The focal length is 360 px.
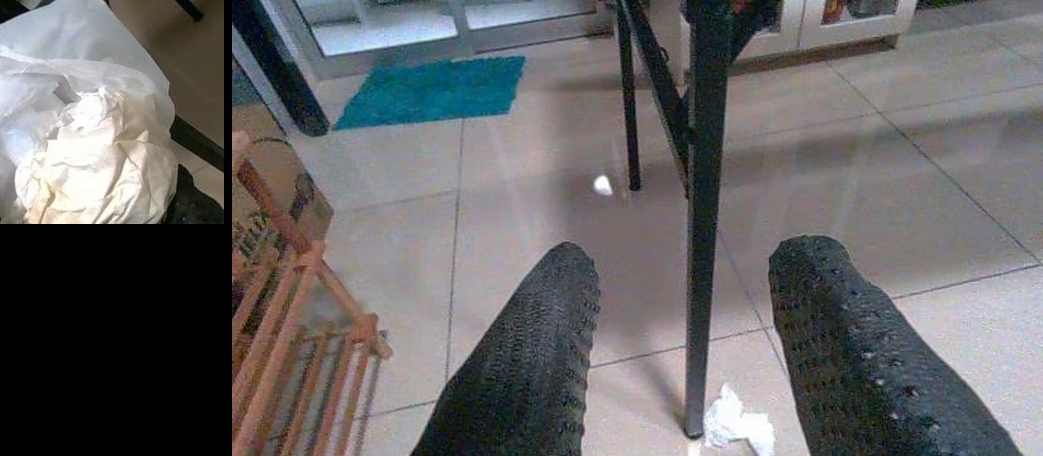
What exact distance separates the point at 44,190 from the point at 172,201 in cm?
2.7

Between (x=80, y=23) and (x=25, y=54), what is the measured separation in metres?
0.023

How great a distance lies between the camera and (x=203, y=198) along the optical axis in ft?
0.258

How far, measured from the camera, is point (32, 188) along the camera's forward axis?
68 millimetres

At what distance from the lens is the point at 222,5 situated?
3.336ft

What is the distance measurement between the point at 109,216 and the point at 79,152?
0.54 inches

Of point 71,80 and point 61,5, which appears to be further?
point 61,5

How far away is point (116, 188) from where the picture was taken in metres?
0.070

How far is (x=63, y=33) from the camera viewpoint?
9.6cm

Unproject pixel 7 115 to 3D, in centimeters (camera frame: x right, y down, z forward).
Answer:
(-2.2, 0.1, 7.5)

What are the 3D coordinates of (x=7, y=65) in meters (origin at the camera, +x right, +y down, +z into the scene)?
(-0.024, -0.011, 0.082)

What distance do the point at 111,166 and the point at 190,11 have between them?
1022 millimetres

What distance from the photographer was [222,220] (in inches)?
2.89

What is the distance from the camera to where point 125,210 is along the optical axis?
0.225ft

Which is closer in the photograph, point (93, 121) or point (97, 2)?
point (93, 121)

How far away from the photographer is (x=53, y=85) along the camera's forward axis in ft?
0.263

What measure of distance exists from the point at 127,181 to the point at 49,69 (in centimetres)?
3.2

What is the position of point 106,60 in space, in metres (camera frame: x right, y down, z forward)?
(-0.002, -0.013, 0.096)

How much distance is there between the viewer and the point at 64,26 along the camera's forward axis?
100 millimetres
